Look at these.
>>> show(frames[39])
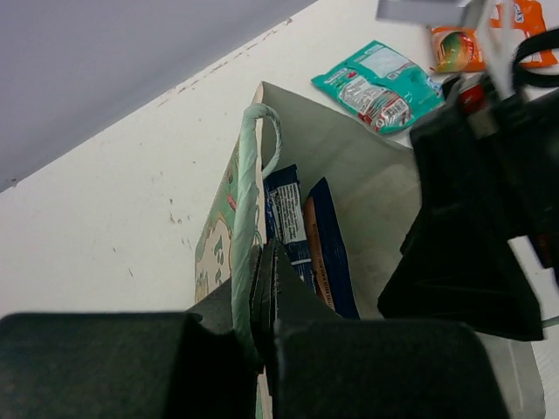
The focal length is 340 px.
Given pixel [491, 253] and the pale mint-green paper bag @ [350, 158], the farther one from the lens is the pale mint-green paper bag @ [350, 158].
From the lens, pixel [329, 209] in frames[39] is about 26.9 cm away.
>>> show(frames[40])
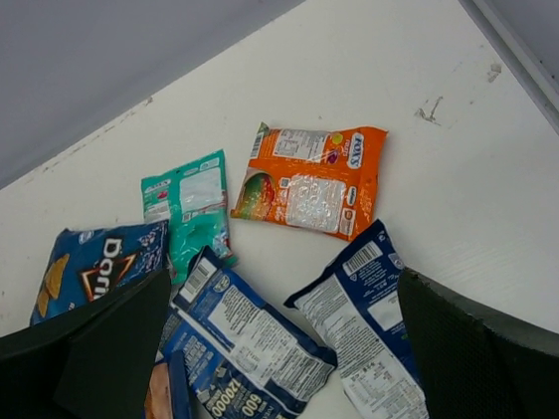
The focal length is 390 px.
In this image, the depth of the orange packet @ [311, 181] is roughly 44.3 cm.
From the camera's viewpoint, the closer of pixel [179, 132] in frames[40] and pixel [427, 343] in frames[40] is pixel [427, 343] in frames[40].
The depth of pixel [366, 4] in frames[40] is 52.3 cm.
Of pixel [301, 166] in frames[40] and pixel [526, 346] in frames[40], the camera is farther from pixel [301, 166] in frames[40].
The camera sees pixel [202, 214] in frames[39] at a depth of 49.4 cm.
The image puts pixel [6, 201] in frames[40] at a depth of 70.2 cm.
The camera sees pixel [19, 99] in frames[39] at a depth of 51.9 cm.
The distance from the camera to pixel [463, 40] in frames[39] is 49.9 cm.
